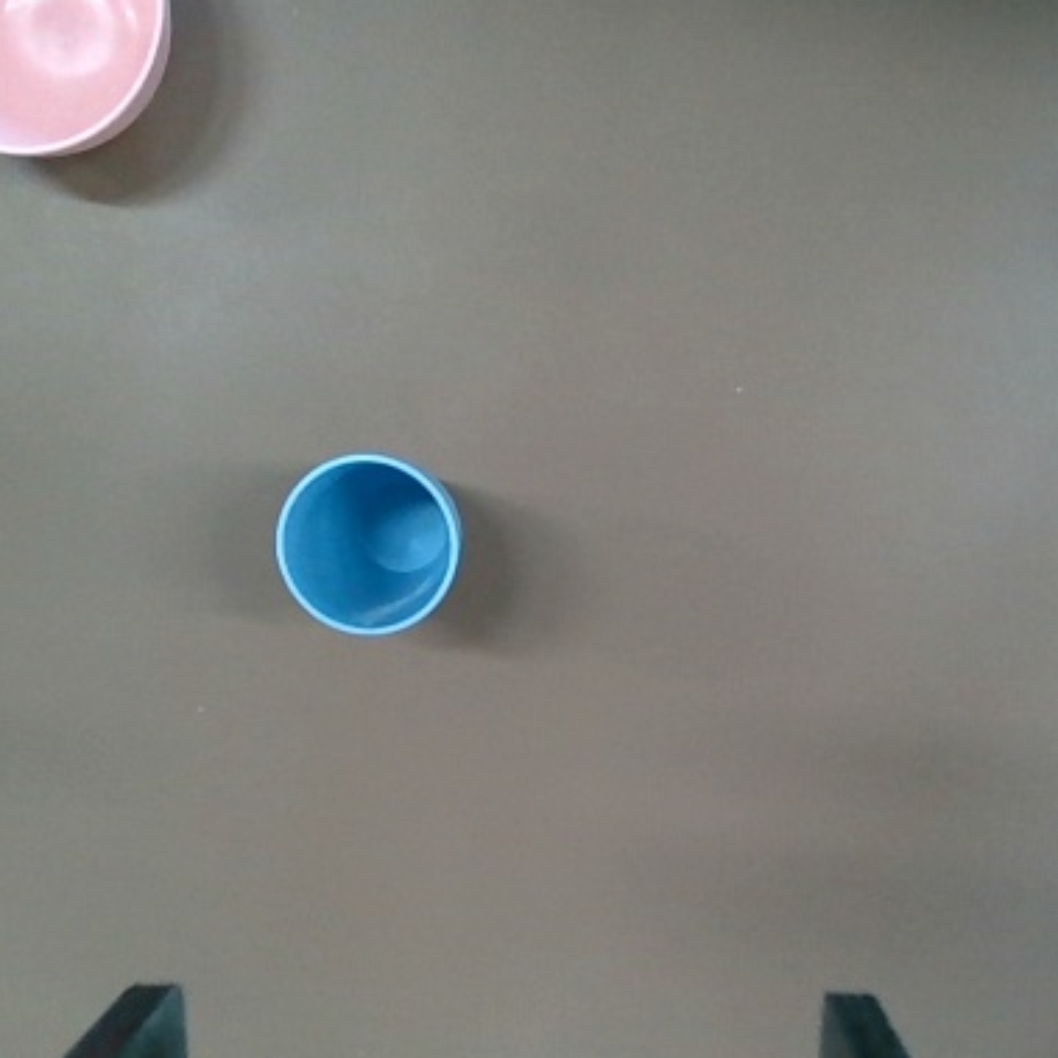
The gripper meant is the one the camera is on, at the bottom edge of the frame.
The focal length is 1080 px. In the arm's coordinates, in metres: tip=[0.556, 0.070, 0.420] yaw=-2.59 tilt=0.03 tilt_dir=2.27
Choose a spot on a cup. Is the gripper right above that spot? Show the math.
Cup: at (369, 523)
Where the gripper would land: (553, 622)
Error right in the picture ~ -0.096 m
Error up in the picture ~ 0.056 m
Picture right, in the arm's axes = (cos(yaw), sin(yaw)) = (cos(-2.59), sin(-2.59)) = (-0.852, -0.524)
Picture up, in the arm's axes = (-sin(yaw), cos(yaw)) = (0.524, -0.852)
Move = error right * picture right + error up * picture up = -0.096 * (-0.852, -0.524) + 0.056 * (0.524, -0.852) = (0.111, 0.003) m
Target = tip + move = (0.556, 0.070) + (0.111, 0.003) = (0.667, 0.073) m
Length of the move = sqrt(0.111**2 + 0.003**2) = 0.111 m
Lined up (within 0.02 m)? 0.111 >= 0.02, so no
